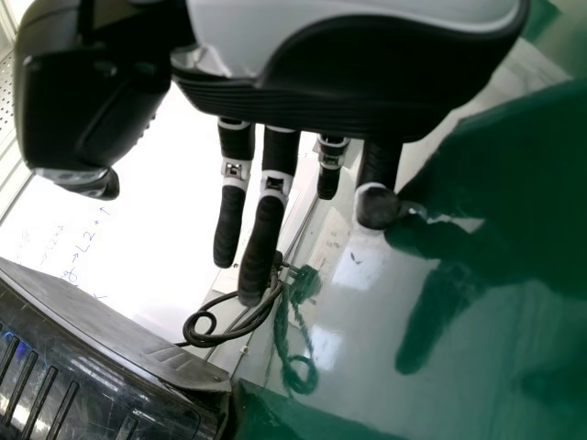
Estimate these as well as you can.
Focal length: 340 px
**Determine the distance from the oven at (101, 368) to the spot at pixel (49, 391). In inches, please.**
~0.7 inches

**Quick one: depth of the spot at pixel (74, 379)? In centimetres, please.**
~7.4 centimetres

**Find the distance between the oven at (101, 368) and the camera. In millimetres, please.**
~78 millimetres

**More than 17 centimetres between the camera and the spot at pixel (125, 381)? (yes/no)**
no

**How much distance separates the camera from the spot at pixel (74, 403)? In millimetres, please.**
~71 millimetres

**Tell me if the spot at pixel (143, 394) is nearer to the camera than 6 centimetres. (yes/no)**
no

